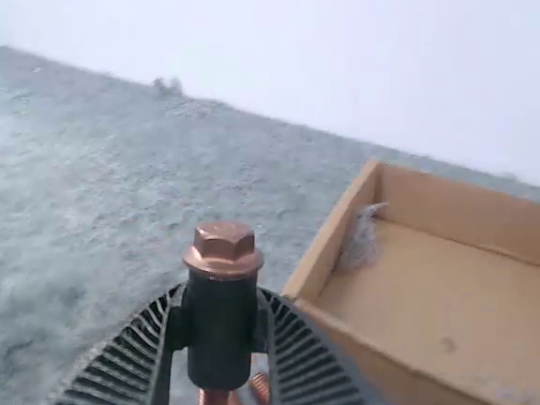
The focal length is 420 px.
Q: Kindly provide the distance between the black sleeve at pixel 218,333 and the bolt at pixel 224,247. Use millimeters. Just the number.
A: 25
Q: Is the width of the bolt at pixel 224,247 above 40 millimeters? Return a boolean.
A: False
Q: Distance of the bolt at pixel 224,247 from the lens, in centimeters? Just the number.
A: 11
